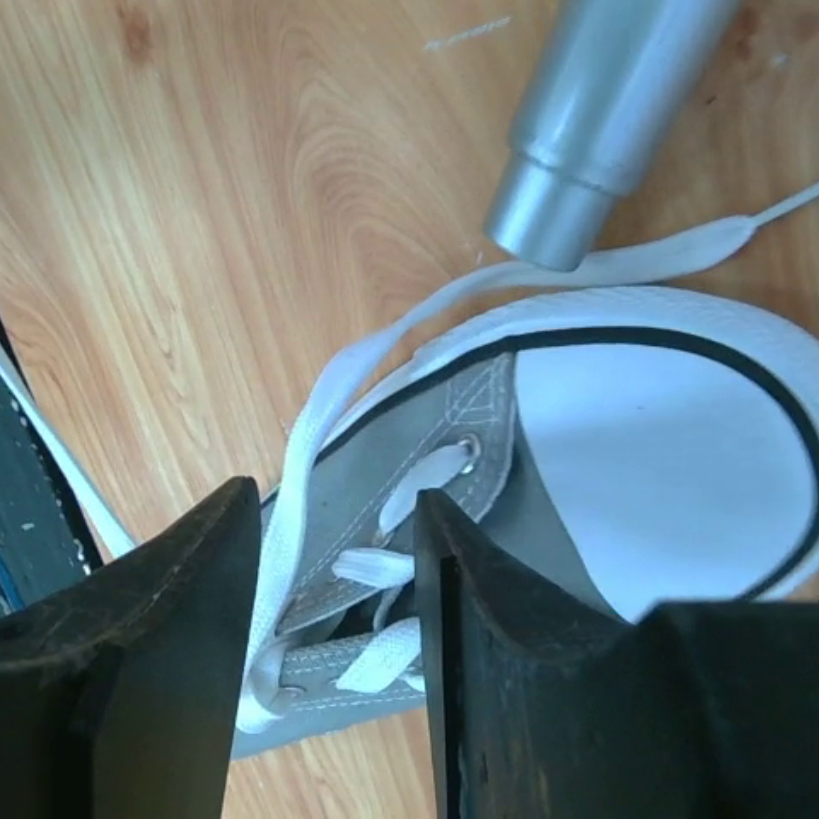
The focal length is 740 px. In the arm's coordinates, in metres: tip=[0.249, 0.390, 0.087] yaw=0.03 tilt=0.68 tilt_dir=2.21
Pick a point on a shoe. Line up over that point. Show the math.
Shoe: at (633, 422)
Going straight down, the gripper lands at: (396, 439)
Error right in the image ≈ 0.053 m
Error up in the image ≈ 0.014 m
Image right, in the arm's axes = (cos(yaw), sin(yaw)) = (cos(0.03), sin(0.03)) = (1.000, 0.030)
Image up, in the arm's axes = (-sin(yaw), cos(yaw)) = (-0.030, 1.000)
Move = error right × image right + error up × image up = 0.053 × (1.000, 0.030) + 0.014 × (-0.030, 1.000) = (0.053, 0.016) m
Goal = tip + move = (0.249, 0.390) + (0.053, 0.016) = (0.302, 0.406) m
Length of the move = √(0.053² + 0.016²) = 0.055 m
Already lined up (within 0.02 m)? 0.055 ≥ 0.02, so no
